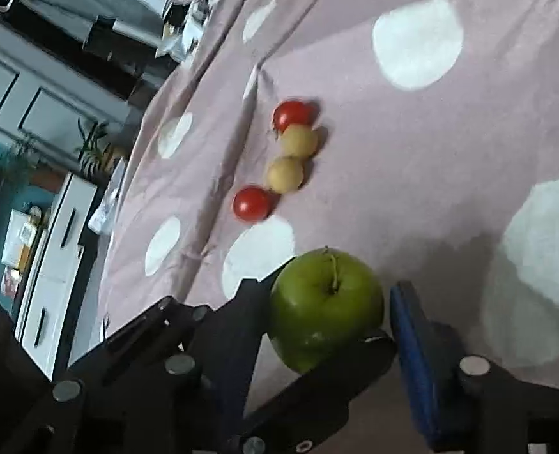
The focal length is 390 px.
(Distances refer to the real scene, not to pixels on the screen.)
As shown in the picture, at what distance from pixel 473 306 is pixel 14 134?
102.75 inches

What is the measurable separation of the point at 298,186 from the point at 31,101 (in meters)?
2.52

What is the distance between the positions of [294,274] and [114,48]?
58.63 inches

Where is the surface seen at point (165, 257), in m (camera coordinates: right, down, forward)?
(-0.120, 0.032, 0.400)

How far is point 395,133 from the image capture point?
0.764 feet

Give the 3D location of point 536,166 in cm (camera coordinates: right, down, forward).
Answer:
(11.1, -2.5, 14.3)

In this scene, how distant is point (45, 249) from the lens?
1.94 metres

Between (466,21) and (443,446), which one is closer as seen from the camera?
(443,446)

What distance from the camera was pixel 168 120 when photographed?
1.756ft

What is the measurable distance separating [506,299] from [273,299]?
0.09 metres

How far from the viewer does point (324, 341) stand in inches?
4.32

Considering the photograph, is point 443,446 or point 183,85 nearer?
point 443,446

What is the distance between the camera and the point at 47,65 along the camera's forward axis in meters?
2.10

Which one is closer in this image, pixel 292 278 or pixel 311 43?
pixel 292 278

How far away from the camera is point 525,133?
15.5 centimetres

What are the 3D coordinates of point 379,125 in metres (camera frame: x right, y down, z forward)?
(0.065, -0.066, 0.245)

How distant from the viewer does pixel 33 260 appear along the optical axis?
6.319 feet

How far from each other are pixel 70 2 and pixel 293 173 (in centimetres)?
179.8

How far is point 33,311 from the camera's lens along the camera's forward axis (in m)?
1.86

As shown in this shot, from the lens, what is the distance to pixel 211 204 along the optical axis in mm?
319

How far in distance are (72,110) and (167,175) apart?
87.71 inches

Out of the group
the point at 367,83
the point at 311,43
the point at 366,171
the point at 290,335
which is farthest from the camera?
the point at 311,43

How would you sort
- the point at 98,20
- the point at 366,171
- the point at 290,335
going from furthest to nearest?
the point at 98,20, the point at 366,171, the point at 290,335
